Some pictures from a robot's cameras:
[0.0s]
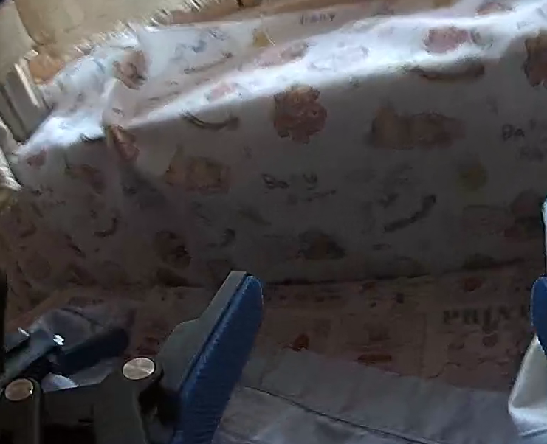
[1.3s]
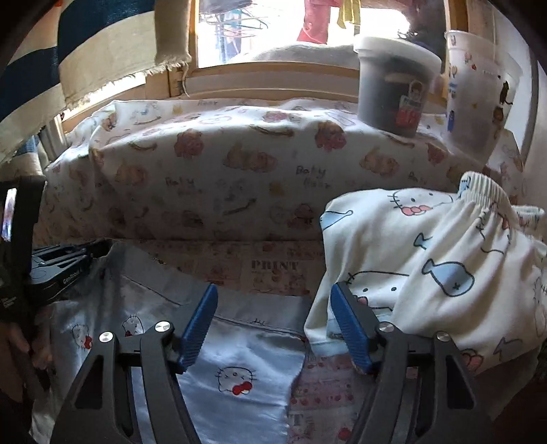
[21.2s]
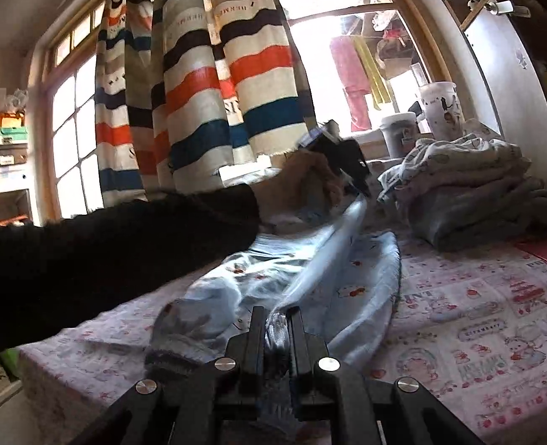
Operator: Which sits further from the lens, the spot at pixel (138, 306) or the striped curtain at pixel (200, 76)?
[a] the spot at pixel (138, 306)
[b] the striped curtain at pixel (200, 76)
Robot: b
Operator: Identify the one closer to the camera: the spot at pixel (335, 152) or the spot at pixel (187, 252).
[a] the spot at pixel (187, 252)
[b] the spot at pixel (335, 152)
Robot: a
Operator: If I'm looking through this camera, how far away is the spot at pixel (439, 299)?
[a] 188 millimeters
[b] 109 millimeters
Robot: a
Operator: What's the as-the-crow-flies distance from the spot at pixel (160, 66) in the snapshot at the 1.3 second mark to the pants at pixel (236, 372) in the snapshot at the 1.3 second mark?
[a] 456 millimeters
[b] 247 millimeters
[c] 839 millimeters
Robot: b
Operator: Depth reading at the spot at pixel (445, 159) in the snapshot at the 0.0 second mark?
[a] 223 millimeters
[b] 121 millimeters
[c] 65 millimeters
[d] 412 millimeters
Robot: a
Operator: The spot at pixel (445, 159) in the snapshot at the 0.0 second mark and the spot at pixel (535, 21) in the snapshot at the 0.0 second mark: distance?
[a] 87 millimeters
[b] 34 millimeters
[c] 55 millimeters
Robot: a
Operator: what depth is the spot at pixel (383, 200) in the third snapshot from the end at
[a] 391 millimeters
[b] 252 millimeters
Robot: b
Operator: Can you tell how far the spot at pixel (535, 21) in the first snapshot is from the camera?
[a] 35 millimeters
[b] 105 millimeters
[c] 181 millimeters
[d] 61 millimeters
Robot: c
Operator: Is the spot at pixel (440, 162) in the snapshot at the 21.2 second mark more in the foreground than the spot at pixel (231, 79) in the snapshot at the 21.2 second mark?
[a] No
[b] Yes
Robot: b
